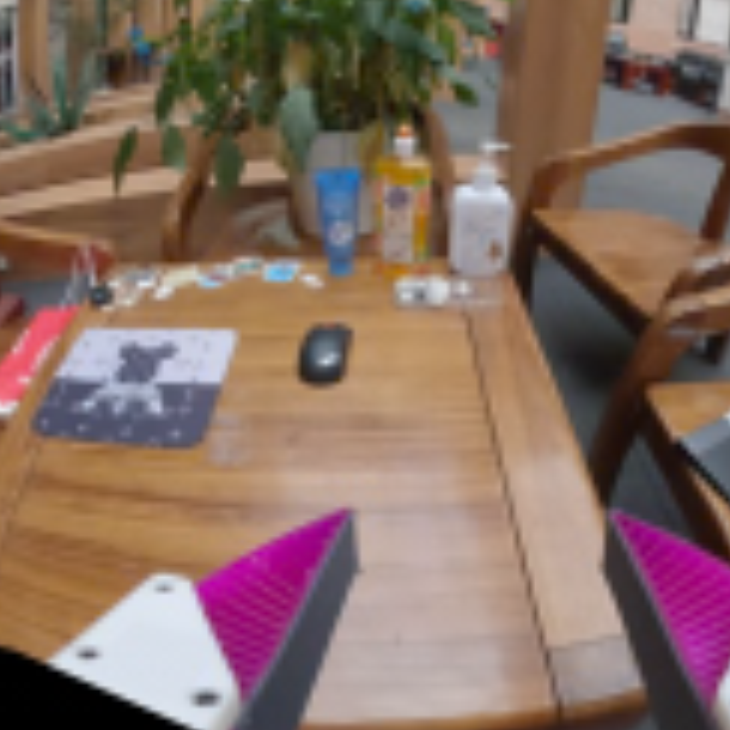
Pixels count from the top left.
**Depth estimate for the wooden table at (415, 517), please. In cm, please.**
45.1cm

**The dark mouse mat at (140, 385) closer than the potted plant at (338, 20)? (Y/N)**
Y

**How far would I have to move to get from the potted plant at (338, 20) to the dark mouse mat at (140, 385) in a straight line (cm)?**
90.0cm

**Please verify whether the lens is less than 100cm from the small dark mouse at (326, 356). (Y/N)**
Y

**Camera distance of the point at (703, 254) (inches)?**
46.7in

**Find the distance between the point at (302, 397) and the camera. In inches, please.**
22.8in

